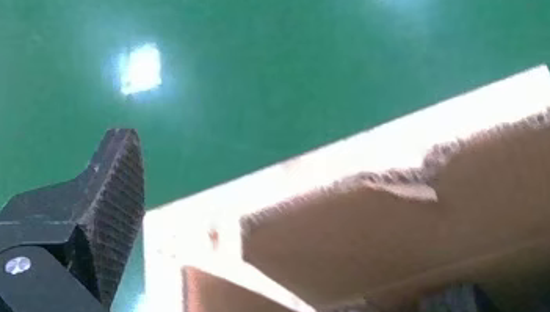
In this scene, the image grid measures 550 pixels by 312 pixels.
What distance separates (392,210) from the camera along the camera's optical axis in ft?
1.27

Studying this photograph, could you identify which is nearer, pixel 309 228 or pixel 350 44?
pixel 309 228

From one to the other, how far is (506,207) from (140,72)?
41.9cm

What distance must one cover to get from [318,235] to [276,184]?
17.8 cm

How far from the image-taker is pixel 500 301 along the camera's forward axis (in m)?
0.48

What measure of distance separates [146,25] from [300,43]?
179 millimetres

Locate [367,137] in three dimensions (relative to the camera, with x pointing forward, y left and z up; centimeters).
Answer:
(56.2, -7.7, 1.6)

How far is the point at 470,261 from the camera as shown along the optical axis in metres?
0.43

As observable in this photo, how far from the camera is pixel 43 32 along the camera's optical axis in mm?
748

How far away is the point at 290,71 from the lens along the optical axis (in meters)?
0.62

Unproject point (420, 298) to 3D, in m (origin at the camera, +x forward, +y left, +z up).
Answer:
(0.466, -0.100, -0.097)

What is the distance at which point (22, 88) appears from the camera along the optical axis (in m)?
0.73

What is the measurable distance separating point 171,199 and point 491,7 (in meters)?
0.33

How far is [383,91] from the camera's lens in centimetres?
57.2

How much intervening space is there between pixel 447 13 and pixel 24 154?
1.422 feet

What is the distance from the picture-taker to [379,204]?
383 millimetres

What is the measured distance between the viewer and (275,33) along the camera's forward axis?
2.104ft

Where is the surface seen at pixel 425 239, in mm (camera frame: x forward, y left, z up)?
(412, -92, -50)

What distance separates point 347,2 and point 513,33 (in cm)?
15.6
